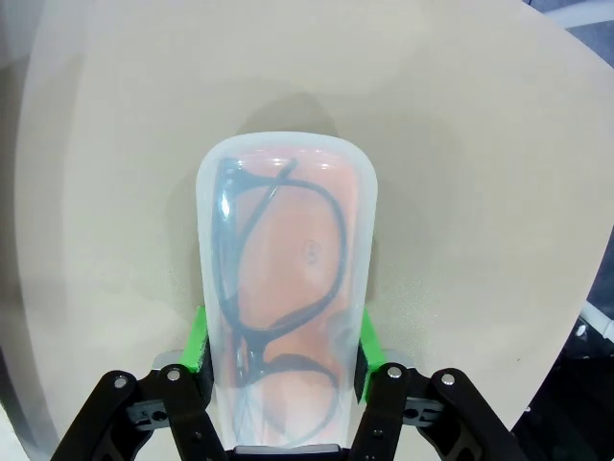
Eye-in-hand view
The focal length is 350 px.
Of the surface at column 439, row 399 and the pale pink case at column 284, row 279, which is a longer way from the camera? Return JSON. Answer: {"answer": "pale pink case at column 284, row 279"}
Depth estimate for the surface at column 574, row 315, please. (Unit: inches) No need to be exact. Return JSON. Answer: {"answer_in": 7}
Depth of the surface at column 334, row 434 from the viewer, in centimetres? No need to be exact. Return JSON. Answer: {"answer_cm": 14}
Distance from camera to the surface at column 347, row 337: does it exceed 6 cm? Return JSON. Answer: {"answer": true}
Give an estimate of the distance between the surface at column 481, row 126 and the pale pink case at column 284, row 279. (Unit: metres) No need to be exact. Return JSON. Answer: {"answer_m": 0.11}
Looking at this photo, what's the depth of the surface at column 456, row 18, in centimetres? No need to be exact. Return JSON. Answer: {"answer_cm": 12}
